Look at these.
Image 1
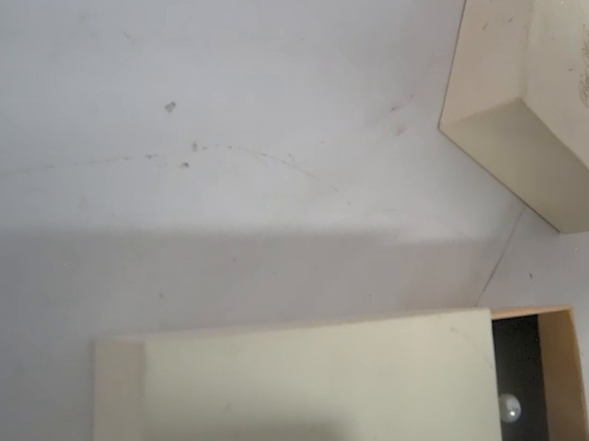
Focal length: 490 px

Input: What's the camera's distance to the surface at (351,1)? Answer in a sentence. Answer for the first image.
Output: The distance from the camera to the surface at (351,1) is 163 mm.
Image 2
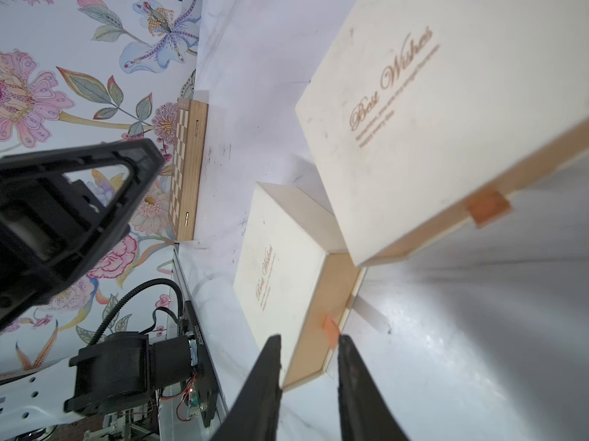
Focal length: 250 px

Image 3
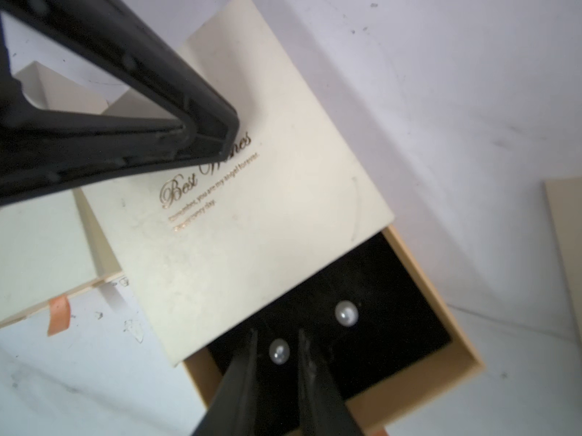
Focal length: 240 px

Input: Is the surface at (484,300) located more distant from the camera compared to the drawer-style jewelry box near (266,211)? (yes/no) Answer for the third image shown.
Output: Yes.
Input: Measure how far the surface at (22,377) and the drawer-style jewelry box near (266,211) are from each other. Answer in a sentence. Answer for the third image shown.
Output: Measured in 3D, the distance from the surface at (22,377) to the drawer-style jewelry box near (266,211) is 180 mm.
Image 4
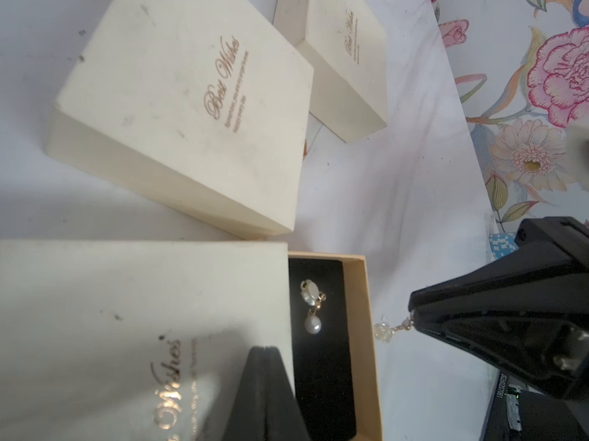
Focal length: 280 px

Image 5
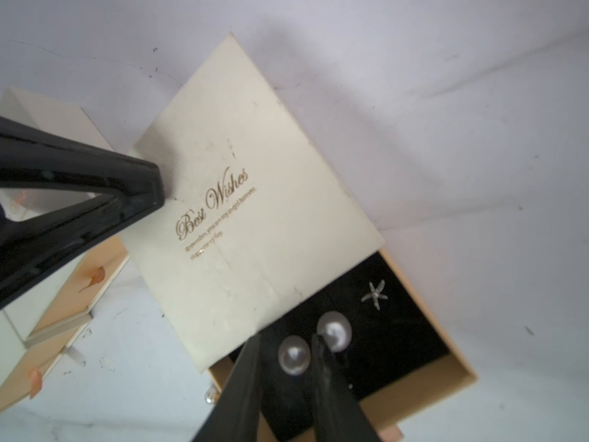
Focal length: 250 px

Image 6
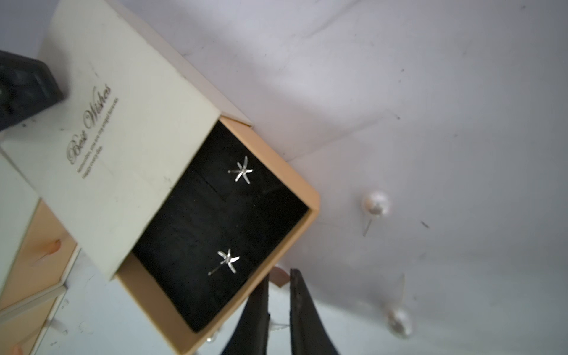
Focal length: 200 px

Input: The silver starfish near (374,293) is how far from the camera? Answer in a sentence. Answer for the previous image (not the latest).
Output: Seen from the camera, the silver starfish near (374,293) lies at a depth of 99 mm.
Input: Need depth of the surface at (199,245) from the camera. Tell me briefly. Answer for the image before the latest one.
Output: The scene depth at the surface at (199,245) is 100 mm.
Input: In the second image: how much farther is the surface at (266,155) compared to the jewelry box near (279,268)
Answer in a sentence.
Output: With the jewelry box near (279,268) set to zero depth, the surface at (266,155) sits at 102 mm.
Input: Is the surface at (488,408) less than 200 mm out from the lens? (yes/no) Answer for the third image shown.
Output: Yes.
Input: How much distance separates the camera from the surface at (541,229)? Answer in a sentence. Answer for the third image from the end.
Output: Judging by eye, the surface at (541,229) is 181 mm from the camera.
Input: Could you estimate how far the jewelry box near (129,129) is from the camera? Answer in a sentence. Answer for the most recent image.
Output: Relative to the camera, the jewelry box near (129,129) sits at a depth of 83 mm.
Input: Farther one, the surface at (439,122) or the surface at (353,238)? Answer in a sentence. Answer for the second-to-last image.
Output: Between the surface at (439,122) and the surface at (353,238), the greater distance from the camera belongs to the surface at (439,122).
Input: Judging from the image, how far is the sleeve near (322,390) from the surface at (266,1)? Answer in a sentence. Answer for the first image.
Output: The segment joining the sleeve near (322,390) and the surface at (266,1) has a length of 106 mm.
